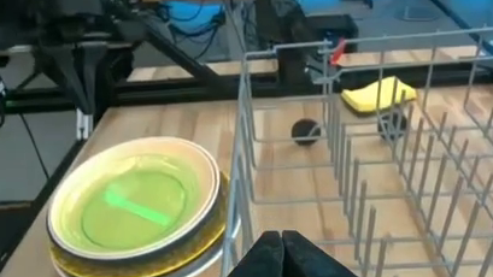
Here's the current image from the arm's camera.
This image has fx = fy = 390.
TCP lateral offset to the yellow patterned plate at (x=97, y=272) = 6.5 in left
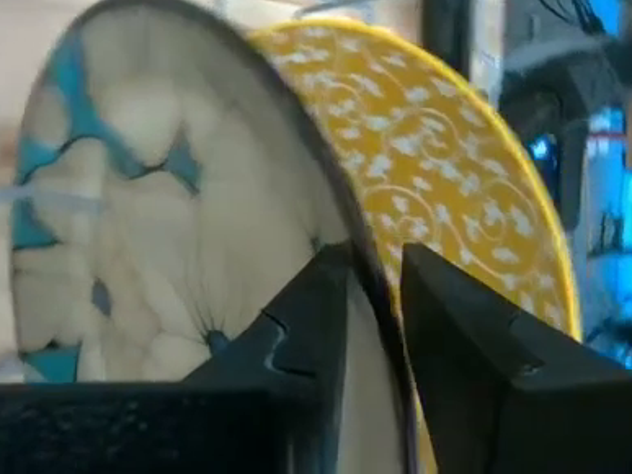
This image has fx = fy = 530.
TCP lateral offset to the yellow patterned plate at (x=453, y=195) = 1.1 in right
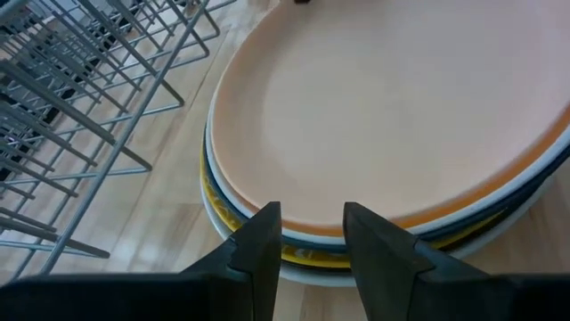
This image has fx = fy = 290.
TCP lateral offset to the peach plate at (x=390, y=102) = 1.9 in right
